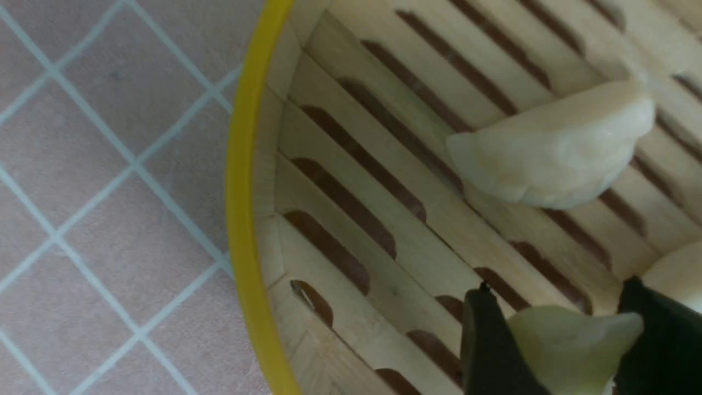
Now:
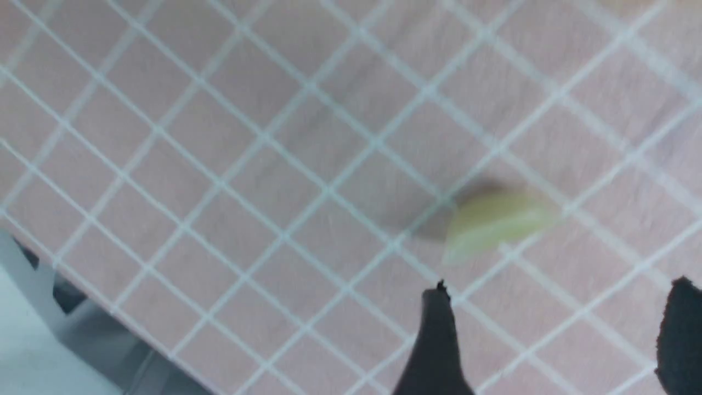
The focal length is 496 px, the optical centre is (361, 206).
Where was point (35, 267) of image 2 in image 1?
out of view
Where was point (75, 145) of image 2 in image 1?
out of view
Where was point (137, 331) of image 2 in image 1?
out of view
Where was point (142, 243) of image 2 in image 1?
out of view
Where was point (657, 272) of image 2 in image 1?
out of view
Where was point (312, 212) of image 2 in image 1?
out of view
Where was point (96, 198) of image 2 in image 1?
out of view
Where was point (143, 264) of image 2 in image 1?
out of view
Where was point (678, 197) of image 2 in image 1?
out of view
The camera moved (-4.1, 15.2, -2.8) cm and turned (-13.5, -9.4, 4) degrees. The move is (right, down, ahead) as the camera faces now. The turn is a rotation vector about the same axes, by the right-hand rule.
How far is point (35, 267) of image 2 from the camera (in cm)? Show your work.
Match in image 1: out of view, so can't triangulate
Estimated depth ≈ 44.4 cm
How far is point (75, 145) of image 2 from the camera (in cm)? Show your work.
Match in image 1: out of view, so can't triangulate
Estimated depth ≈ 31.3 cm
